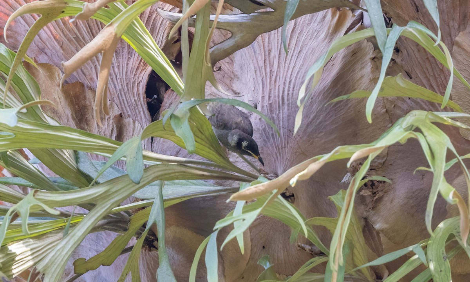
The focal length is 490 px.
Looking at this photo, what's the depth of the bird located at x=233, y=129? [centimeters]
62.4 cm

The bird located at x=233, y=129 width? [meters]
0.048 m

